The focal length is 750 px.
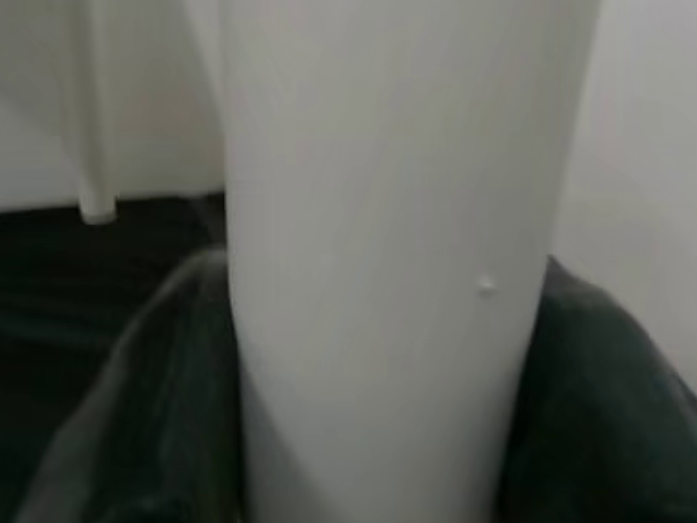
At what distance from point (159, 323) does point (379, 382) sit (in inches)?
0.85

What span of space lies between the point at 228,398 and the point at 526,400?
28mm

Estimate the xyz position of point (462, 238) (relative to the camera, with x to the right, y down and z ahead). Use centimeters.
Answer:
(0.9, -0.2, 6.2)

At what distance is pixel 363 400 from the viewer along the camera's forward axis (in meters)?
0.066

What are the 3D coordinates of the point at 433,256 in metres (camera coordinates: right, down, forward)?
(0.007, 0.000, 0.062)

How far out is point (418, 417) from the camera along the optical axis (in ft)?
0.222

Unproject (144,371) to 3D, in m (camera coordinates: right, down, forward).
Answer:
(-0.018, 0.009, 0.063)

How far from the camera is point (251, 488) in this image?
78 mm

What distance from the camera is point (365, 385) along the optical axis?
2.59 inches

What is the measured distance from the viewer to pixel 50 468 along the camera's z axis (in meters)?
0.060

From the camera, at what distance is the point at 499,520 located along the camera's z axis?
79mm

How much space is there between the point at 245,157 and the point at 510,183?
0.077ft

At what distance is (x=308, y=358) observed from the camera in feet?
0.217

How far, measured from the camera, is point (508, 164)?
6.1 cm

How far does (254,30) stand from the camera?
0.062 metres

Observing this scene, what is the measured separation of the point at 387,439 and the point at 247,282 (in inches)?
0.75
